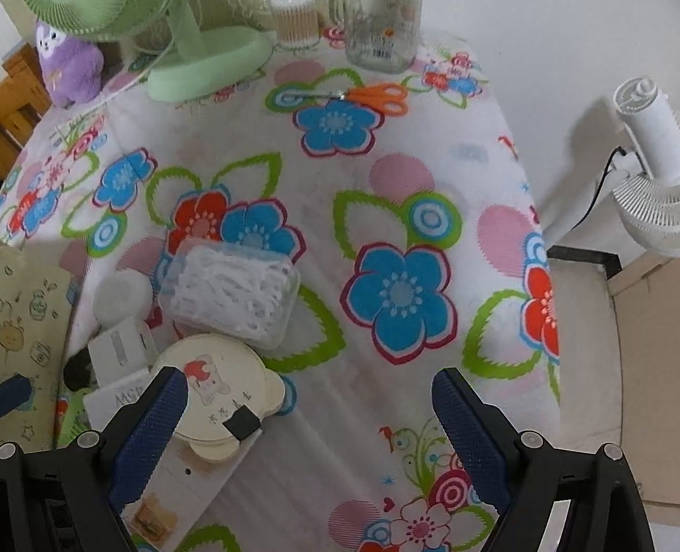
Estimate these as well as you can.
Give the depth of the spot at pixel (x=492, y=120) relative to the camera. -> ~288 millimetres.
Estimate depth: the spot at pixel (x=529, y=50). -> ~363 millimetres.
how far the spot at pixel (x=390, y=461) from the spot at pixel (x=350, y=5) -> ~399 millimetres.
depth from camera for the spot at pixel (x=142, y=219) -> ~248 millimetres.
